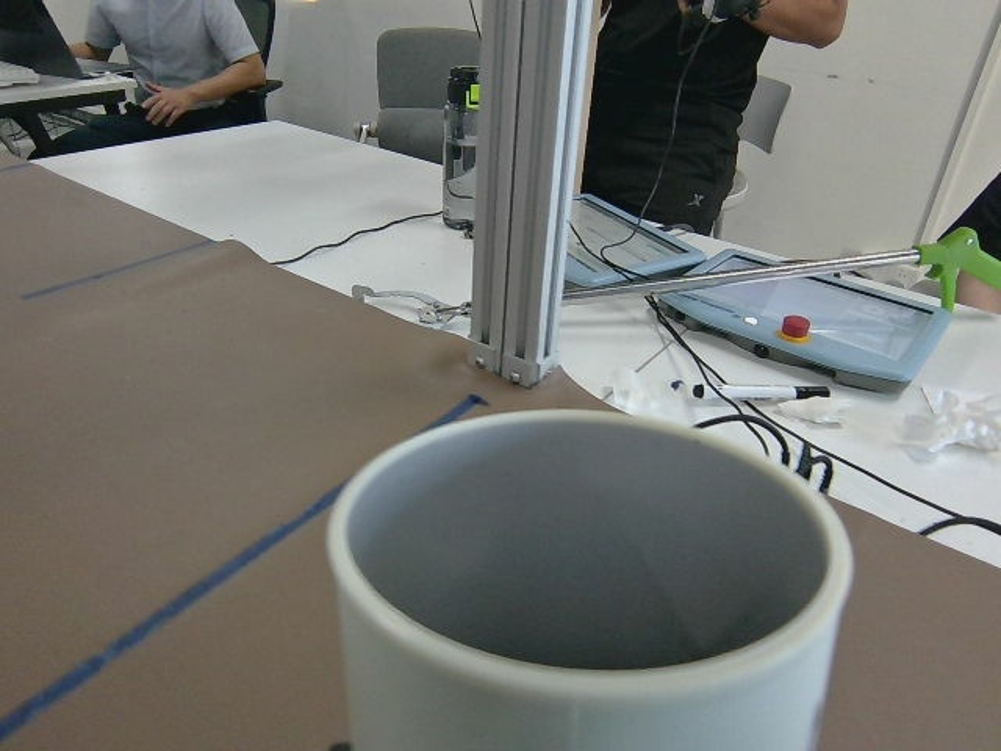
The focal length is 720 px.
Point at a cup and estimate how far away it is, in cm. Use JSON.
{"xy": [565, 579], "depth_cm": 14.7}
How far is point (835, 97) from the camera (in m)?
2.048
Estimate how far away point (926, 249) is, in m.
0.891
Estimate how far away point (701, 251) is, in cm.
100.0
